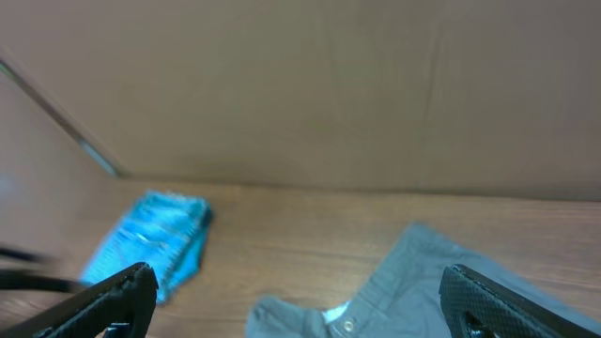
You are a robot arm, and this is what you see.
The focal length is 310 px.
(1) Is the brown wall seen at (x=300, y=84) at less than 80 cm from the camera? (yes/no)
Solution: yes
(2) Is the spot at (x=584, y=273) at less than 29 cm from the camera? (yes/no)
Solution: no
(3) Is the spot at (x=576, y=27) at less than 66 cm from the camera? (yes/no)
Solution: yes
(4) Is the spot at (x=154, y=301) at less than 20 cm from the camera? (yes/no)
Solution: yes
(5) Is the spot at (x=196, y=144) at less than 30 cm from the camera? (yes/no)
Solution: no
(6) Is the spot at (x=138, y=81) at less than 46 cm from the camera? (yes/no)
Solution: no
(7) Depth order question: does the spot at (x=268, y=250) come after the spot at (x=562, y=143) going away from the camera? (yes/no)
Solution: yes
